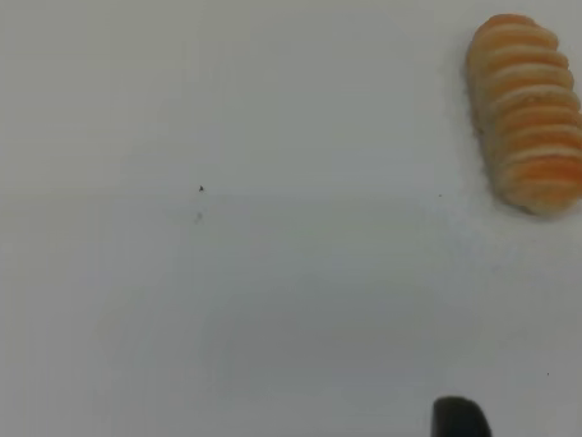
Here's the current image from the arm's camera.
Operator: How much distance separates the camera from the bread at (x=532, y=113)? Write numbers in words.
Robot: forty-eight centimetres
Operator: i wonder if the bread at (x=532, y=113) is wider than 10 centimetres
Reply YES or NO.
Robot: NO
